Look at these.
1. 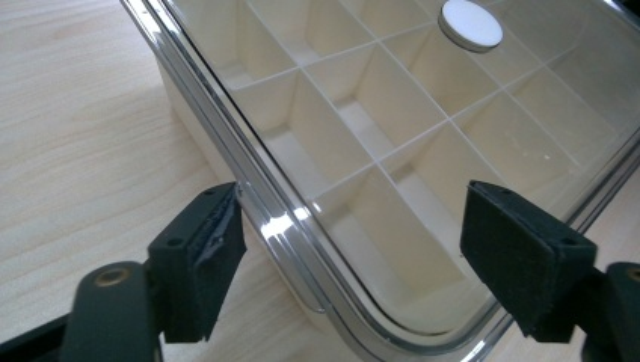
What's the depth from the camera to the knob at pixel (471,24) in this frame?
approximately 17 cm

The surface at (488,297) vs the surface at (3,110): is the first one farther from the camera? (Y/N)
N

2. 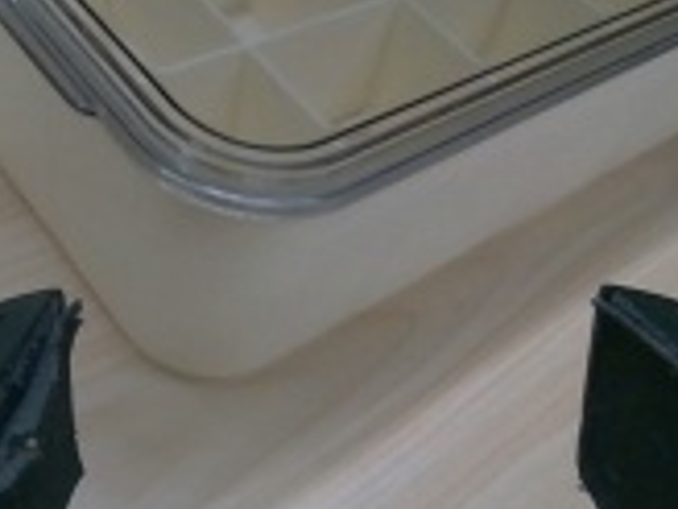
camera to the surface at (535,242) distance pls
approximately 29 cm

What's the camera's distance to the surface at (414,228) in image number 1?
approximately 15 cm

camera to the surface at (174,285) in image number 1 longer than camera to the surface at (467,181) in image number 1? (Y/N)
N

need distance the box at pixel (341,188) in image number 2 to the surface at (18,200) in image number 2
approximately 12 cm

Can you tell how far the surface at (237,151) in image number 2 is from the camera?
approximately 16 cm

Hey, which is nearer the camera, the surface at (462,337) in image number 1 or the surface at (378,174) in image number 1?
the surface at (462,337) in image number 1

